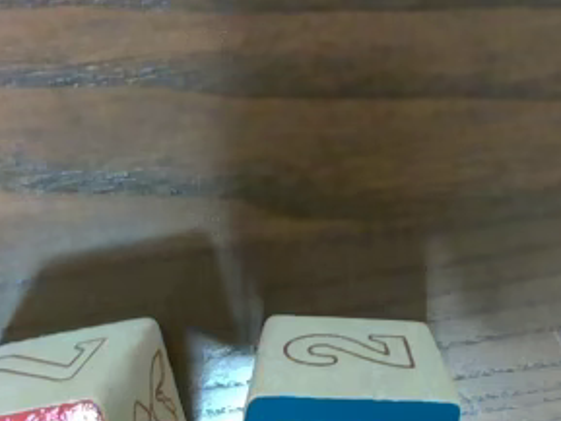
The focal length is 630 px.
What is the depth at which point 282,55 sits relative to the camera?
0.341 feet

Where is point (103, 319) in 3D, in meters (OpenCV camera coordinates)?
(-0.030, 0.019, 0.115)

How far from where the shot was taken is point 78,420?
86 millimetres

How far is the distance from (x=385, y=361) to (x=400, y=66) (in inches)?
1.87

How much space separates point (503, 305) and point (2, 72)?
0.093m

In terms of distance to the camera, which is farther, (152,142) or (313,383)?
(152,142)

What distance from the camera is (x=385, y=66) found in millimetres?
103

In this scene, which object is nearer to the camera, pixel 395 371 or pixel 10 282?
pixel 395 371

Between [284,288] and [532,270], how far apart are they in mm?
44

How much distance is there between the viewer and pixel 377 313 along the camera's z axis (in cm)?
11.1

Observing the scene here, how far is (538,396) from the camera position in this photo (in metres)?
0.112

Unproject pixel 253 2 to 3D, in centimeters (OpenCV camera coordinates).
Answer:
(-0.4, -3.3, 10.3)

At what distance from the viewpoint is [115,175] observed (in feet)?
0.360

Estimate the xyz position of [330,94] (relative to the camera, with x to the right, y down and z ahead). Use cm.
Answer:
(0.9, -1.9, 10.4)

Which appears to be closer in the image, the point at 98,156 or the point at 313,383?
the point at 313,383

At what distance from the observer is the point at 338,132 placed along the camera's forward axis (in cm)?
10.6

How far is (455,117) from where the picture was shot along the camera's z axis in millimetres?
104

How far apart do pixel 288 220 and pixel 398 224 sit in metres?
0.019

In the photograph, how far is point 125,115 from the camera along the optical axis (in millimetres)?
108

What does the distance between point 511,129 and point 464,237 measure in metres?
0.020

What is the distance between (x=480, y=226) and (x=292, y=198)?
3.3 cm
